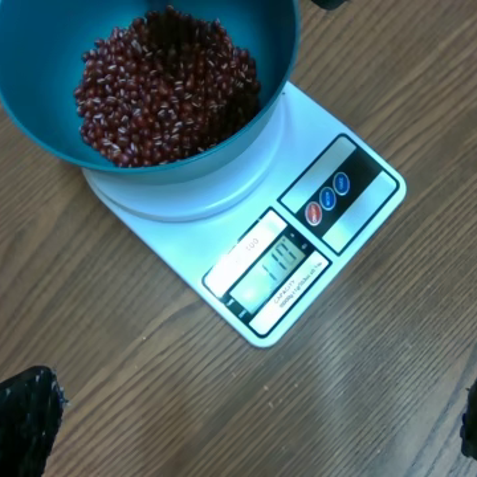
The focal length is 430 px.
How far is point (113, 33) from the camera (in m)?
0.288
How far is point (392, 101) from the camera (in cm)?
32.6
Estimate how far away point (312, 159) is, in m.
0.292
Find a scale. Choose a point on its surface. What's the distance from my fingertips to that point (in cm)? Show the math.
Where the fingertips would meet: pixel (267, 392), depth ≈ 9.5 cm
Scale: pixel (259, 229), depth ≈ 28.2 cm
Ahead = object depth - fingertip depth = 28.2 - 9.5 = 18.7 cm
Right of the fingertips ≈ -0.7 cm
Down from the fingertips ≈ -4.0 cm
Total distance = √(ahead² + right² + down²) = √(18.7² + (-0.7)² + (-4.0)²) = 19.1 cm
